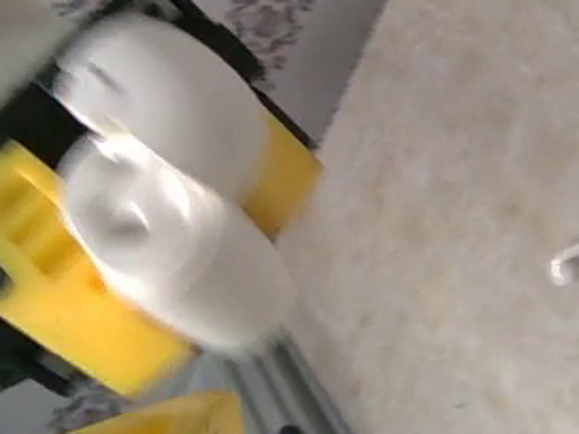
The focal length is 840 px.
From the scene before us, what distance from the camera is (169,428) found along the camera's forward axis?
0.086m

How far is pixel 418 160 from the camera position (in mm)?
608

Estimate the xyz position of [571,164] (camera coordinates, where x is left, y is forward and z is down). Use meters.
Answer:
(-0.162, 0.466, -0.029)

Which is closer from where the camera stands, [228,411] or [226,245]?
[228,411]

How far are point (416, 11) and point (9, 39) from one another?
19.47 inches

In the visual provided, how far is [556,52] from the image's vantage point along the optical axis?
500mm

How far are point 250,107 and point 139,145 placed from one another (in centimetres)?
2.4

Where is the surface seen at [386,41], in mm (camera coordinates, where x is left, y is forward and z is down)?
(-81, 696, -148)

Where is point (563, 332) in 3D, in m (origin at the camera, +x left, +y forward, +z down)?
(-0.147, 0.444, 0.063)

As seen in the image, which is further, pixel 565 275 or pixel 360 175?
pixel 360 175

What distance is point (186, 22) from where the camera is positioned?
231 millimetres

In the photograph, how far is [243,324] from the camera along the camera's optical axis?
0.140m

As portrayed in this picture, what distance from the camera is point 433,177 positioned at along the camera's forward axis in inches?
23.07

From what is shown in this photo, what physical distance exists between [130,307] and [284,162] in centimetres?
4.0

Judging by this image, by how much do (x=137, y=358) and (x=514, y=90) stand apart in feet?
1.373

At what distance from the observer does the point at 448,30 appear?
0.617 m

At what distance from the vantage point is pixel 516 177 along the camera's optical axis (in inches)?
20.00

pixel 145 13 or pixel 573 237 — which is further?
pixel 573 237

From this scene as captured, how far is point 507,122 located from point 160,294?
43.1cm

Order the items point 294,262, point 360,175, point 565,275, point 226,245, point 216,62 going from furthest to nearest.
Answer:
point 294,262, point 360,175, point 565,275, point 216,62, point 226,245

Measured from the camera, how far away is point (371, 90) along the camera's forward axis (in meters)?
0.698

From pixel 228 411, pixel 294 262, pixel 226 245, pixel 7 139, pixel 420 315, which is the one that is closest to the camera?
pixel 228 411

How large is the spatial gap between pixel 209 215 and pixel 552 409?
353mm
